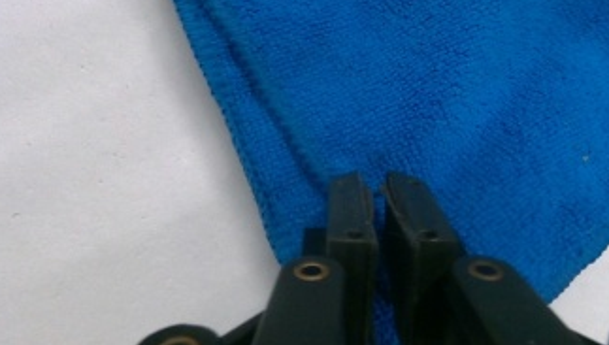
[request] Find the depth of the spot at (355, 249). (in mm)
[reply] 74 millimetres
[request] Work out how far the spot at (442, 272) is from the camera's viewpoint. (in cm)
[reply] 7.3 centimetres
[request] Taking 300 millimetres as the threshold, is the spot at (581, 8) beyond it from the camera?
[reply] no
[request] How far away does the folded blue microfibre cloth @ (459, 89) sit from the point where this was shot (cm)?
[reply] 11.8 centimetres
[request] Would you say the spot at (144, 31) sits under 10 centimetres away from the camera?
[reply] no
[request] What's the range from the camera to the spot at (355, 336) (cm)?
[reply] 7.8 centimetres
